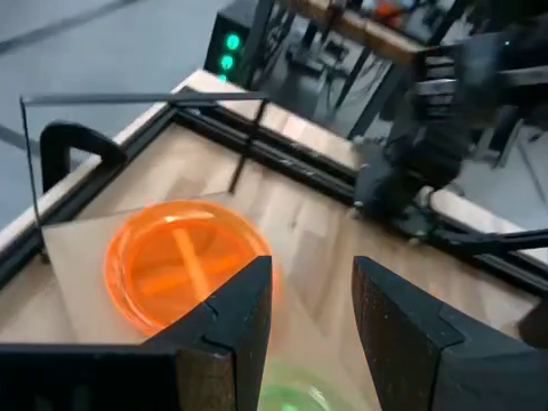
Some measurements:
Operator: Give the depth of point (9, 97) relative to the camera. No need to be exact.
Robot: Approx. 166 cm.
Operator: Give the depth of point (250, 290) relative to the camera. No need to be exact.
Robot: Approx. 8 cm.
Operator: Depth reading at point (337, 185)? No need to be exact.
Robot: Approx. 59 cm.
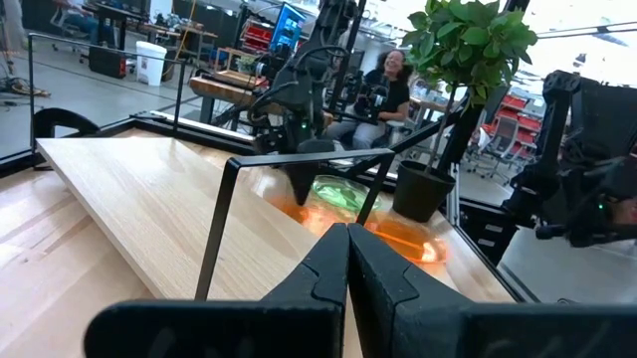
Operator: Give the depth of point (189, 41) relative to the camera. No need to be exact.
Robot: Approx. 420 cm.
Operator: Give the depth of point (363, 327) relative to the camera. No need to be exact.
Robot: Approx. 8 cm.
Operator: Depth reading at point (160, 210)? No need to be exact.
Robot: Approx. 37 cm.
